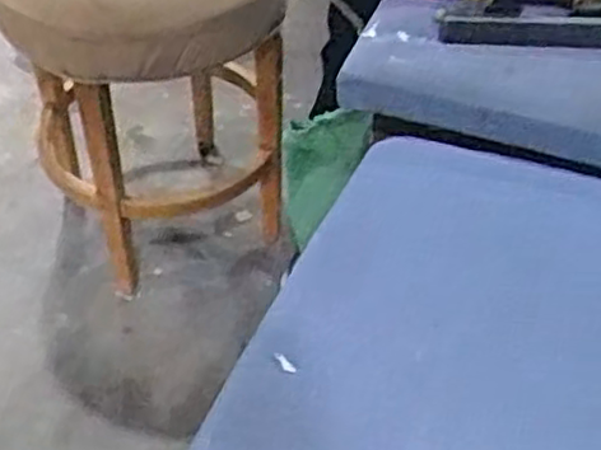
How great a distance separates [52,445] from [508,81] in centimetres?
99.3

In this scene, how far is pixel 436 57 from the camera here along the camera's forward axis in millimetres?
769

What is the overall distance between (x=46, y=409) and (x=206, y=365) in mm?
274

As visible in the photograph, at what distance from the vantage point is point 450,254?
649 mm

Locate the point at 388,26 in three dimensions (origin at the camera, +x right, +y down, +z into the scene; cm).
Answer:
(8.1, -18.2, 80.4)

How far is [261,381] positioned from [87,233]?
3.933 feet

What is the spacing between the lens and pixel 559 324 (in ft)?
1.991

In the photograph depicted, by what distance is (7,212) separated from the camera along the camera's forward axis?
1.839 metres

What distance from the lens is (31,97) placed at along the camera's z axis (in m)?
2.058

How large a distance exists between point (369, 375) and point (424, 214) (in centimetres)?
15.2

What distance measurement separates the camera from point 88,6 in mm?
1263

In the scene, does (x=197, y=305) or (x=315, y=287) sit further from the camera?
(x=197, y=305)

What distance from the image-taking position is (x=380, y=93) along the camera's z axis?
0.775 m

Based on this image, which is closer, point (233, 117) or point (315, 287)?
point (315, 287)

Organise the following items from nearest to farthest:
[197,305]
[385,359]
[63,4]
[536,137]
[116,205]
[385,359] < [536,137] < [63,4] < [116,205] < [197,305]

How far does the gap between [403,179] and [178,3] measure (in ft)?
2.183

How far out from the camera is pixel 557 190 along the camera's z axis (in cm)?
69.5

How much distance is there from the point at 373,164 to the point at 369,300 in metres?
0.159

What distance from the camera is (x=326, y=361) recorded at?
1.961ft

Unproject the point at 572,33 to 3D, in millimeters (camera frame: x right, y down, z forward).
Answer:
(233, -164, 757)

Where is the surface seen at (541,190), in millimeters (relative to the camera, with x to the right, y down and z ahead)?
(190, -28, 695)

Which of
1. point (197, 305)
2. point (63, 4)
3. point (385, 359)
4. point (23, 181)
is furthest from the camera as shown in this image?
point (23, 181)

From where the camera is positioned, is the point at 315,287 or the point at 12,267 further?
the point at 12,267
